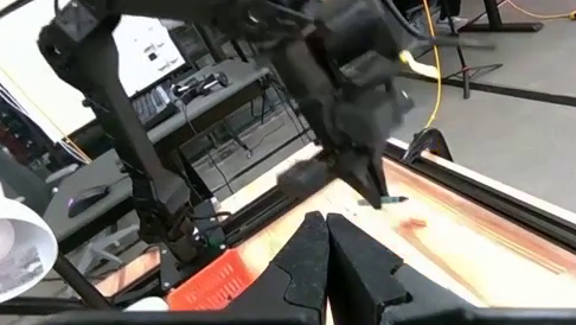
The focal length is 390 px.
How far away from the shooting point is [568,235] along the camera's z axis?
0.366 m

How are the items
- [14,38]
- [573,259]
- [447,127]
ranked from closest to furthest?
[573,259] → [447,127] → [14,38]

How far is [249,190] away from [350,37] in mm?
489

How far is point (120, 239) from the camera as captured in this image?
9.484ft

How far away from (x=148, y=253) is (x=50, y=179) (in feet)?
8.917

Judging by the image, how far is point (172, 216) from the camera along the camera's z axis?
58.7 centimetres

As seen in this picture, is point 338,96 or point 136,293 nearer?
point 338,96

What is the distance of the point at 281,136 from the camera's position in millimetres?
3200

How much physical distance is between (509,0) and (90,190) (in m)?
3.593

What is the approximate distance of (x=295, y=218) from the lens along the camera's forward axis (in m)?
0.640

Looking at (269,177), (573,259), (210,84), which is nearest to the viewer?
(573,259)

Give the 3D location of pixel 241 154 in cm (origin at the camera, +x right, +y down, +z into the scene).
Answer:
(-39.4, -6.5, 326.0)

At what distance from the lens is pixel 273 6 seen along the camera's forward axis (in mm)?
367

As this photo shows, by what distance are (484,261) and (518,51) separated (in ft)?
8.659

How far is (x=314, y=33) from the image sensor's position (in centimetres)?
37.4

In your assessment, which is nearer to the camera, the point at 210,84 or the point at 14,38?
the point at 210,84

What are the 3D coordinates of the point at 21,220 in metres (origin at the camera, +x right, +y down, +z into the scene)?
(-0.280, 0.060, 0.403)

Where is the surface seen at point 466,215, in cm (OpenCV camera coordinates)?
(21.8, 6.4, 46.5)

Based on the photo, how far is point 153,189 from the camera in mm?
567

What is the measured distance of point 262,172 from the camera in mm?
2807

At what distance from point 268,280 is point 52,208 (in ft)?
4.311

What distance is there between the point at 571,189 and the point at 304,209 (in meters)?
1.337

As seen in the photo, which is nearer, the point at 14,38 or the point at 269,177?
the point at 269,177
